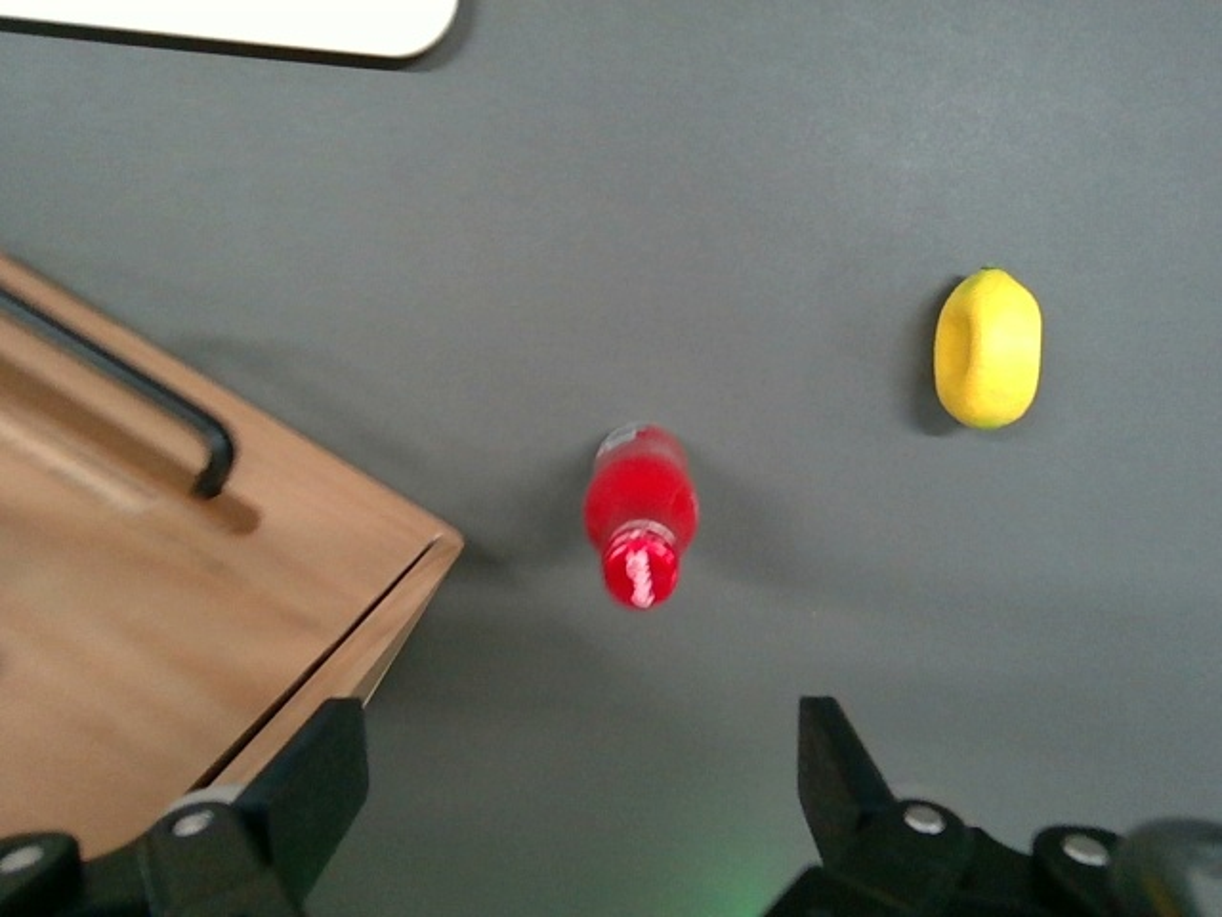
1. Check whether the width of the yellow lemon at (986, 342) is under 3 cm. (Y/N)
N
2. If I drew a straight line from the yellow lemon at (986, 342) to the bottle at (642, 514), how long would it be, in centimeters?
It's about 21.8 cm.
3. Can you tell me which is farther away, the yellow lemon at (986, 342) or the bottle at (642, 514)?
The farther one is the yellow lemon.
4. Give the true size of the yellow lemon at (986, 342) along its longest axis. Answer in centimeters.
8.5 cm or so.
